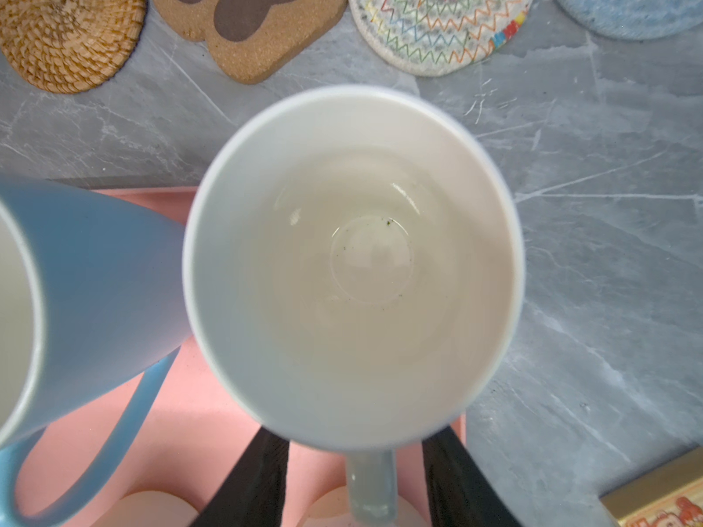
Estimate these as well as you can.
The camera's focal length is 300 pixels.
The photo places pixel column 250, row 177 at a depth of 8 centimetres.
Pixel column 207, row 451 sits 19 centimetres from the camera.
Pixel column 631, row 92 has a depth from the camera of 15 centimetres.
